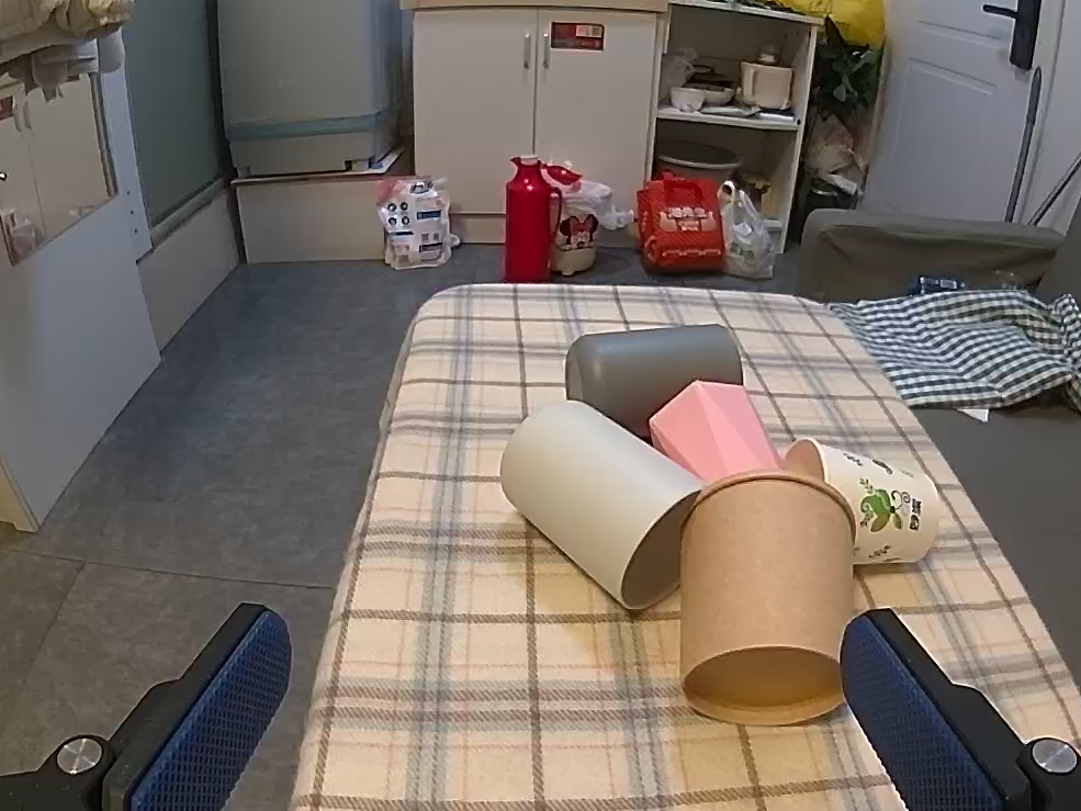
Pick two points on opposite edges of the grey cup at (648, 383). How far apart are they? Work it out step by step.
True size ~ 11.4 cm
Endpoints: (567, 391), (743, 375)
Size in pixels = sqrt((743 - 567)**2 + (391 - 375)**2) = 177 px
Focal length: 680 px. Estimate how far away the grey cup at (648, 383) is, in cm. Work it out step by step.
Depth = focal length * true size / size in pixels = 680 * 11.4 / 177 = 43.8 cm
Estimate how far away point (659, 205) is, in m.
1.844
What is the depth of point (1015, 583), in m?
0.342
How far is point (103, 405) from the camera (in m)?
1.204
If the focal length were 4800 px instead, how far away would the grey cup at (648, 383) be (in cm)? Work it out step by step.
Depth = focal length * true size / size in pixels = 4800 * 11.4 / 177 = 309.2 cm
